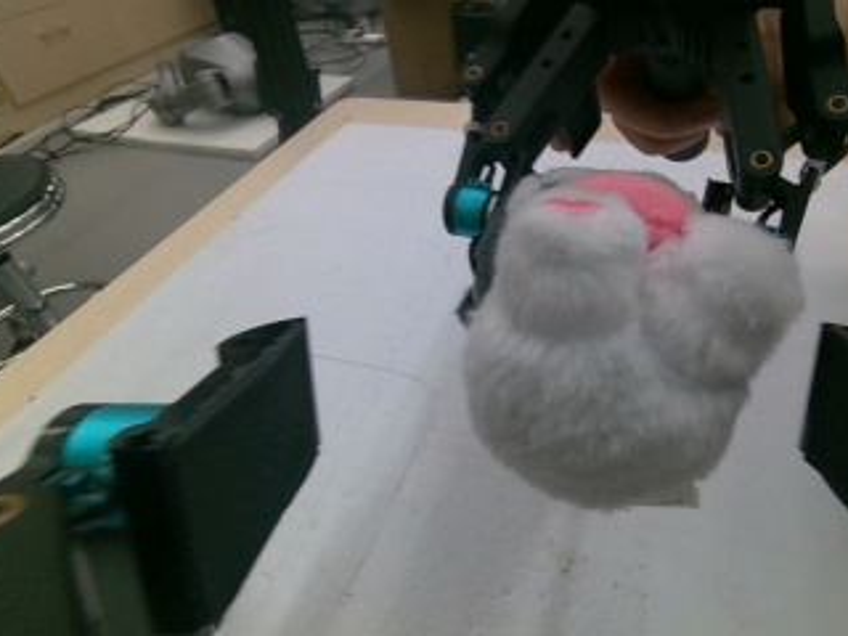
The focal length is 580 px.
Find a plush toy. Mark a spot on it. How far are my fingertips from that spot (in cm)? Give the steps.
Where the fingertips would meet: at (550, 355), depth: about 11.4 cm
Plush toy: at (642, 300), depth: about 8.6 cm
Forward = object depth - fingertip depth = 8.6 - 11.4 = -2.8 cm
Right of the fingertips: about 1.1 cm
Down from the fingertips: about -1.0 cm
Straight-line distance = sqrt(forward^2 + right^2 + down^2) = sqrt((-2.8)^2 + 1.1^2 + (-1.0)^2) = 3.2 cm
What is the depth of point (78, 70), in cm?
244.5
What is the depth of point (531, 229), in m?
0.083
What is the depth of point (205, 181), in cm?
191.6
